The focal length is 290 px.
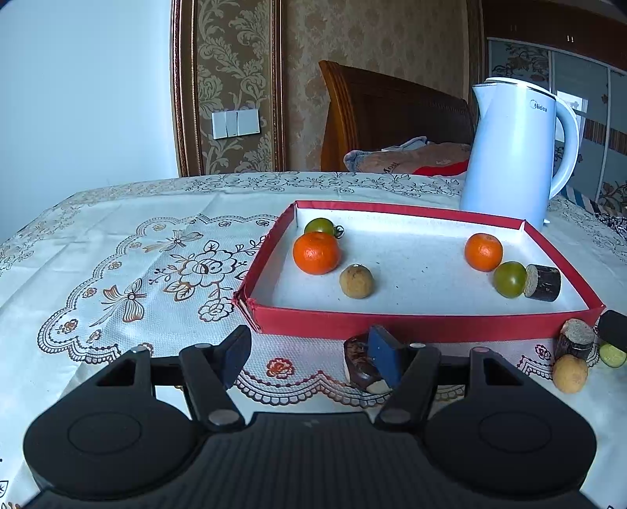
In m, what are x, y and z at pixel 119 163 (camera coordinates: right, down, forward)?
(-0.599, -0.307, 0.747)

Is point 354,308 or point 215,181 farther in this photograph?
point 215,181

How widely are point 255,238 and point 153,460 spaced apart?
1.032 feet

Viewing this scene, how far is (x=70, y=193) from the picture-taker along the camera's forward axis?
2.321 feet

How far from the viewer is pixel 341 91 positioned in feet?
3.54

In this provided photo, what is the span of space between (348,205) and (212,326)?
0.21 metres

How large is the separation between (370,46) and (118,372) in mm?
1648

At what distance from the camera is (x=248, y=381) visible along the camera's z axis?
0.17 m

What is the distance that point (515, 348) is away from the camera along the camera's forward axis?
7.26 inches

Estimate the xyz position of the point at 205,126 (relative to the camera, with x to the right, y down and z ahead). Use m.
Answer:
(-0.333, -0.427, 0.823)

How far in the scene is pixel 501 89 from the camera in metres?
0.29

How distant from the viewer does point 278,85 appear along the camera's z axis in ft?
3.06

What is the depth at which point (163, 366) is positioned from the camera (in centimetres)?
8.6

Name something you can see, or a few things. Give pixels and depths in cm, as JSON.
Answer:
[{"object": "tan round fruit", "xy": [356, 281], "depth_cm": 23.3}, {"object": "kettle", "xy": [509, 156], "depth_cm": 32.5}]

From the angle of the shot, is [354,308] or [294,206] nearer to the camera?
[354,308]

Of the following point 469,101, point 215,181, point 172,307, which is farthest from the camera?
point 469,101

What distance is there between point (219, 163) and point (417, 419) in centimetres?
98.7

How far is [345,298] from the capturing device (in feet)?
0.81
